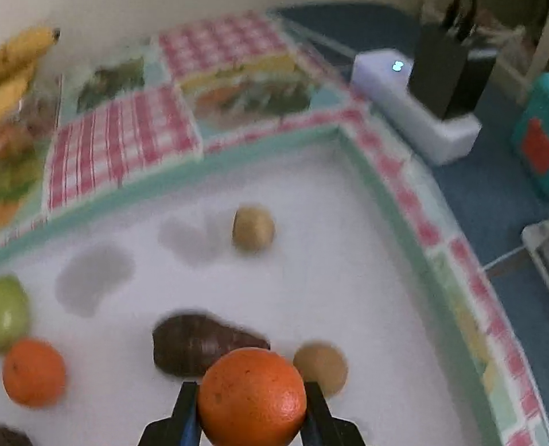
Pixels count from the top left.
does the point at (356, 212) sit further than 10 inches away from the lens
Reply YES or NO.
NO
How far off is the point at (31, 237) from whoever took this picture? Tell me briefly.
7.3 inches or so.
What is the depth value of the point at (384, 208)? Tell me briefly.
Estimated at 7.5 inches.
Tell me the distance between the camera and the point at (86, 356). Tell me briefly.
Roughly 6.5 inches.
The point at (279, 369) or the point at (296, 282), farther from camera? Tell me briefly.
The point at (296, 282) sits farther back.
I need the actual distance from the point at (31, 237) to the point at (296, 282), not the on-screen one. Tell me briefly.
It comes to 6.6 inches.
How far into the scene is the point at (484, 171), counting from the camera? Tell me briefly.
Its depth is about 9.4 inches.
